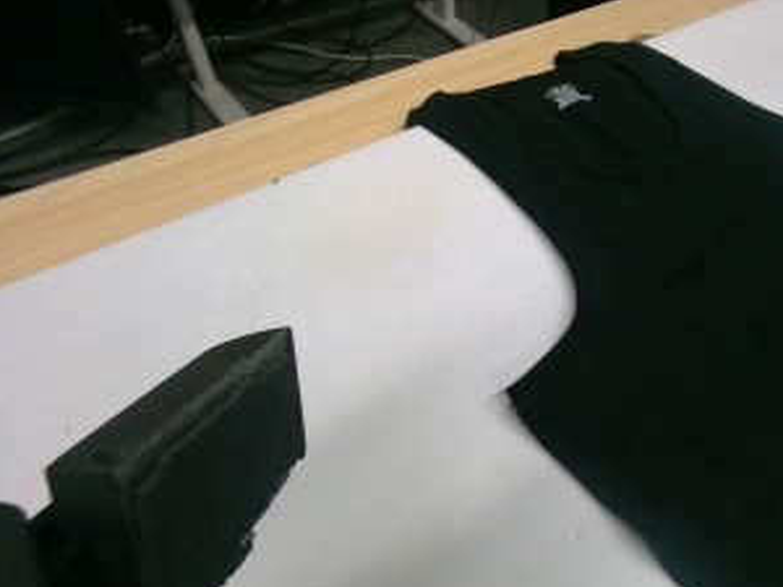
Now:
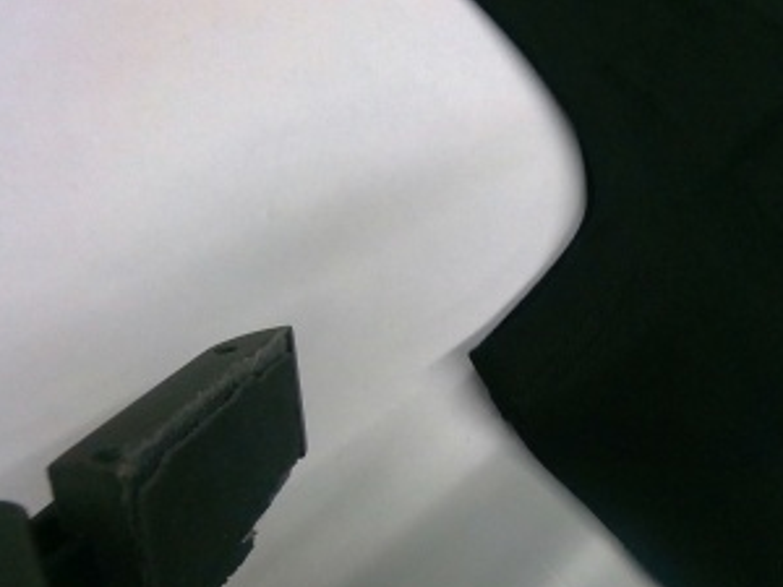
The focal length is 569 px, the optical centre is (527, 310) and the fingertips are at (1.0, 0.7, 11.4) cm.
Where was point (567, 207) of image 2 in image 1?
[564, 314]
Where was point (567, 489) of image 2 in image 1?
[577, 478]
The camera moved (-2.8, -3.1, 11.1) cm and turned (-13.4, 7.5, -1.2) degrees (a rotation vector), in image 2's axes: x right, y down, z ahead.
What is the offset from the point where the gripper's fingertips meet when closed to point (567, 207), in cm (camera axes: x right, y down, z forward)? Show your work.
In image 1: (564, 314)
Lens distortion: small
Corrected for the turn = (564, 314) rotated by (13.4, -7.5, 1.2) degrees = (490, 178)
Disparity in x = 490 − 567 = -77 px
Pixels from centre = 490 − 527 = -37 px
Depth = (focal length × move right − pixels from centre × move ahead) ÷ disparity = (569 × (-2.8) − (-37) × 11.1) ÷ (-77) = (-1593.2 − (-410.7)) ÷ (-77) = -1182.5 ÷ (-77) = 15.4 cm
Right of the camera = (x − centre x) × depth ÷ focal length = (567 − 527) × 15.4 ÷ 569 = 1.1 cm
Down from the camera = (y − centre y) × depth ÷ focal length = (207 − 310) × 15.4 ÷ 569 = -2.8 cm
From the fingertips = (right, down, depth) − fingertips = (1.1, -2.8, 15.4) − (1.0, 0.7, 11.4) = (0.1, -3.5, 4.0) cm
If I closed now, would that point be between the fingertips? no
